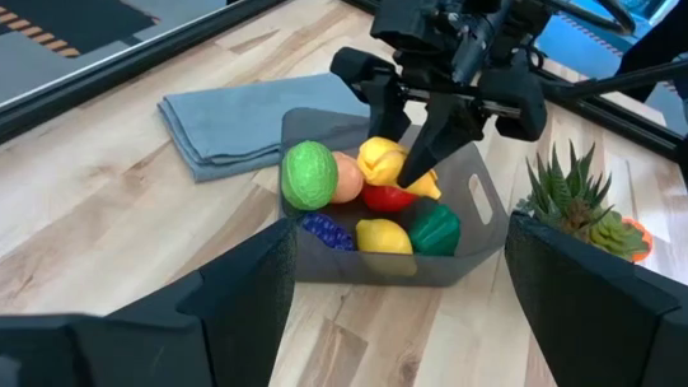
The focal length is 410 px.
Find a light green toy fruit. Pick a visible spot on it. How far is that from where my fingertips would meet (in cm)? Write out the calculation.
Where the fingertips would meet: at (399, 234), depth ≈ 11.0 cm
Light green toy fruit: at (310, 164), depth ≈ 33.5 cm
Ahead = object depth - fingertip depth = 33.5 - 11.0 = 22.5 cm
Right of the fingertips ≈ -5.1 cm
Down from the fingertips ≈ -1.7 cm
Straight-line distance = √(ahead² + right² + down²) = √(22.5² + (-5.1)² + (-1.7)²) = 23.1 cm
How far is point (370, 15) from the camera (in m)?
0.758
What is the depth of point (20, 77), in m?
1.574
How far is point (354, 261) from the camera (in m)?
0.328
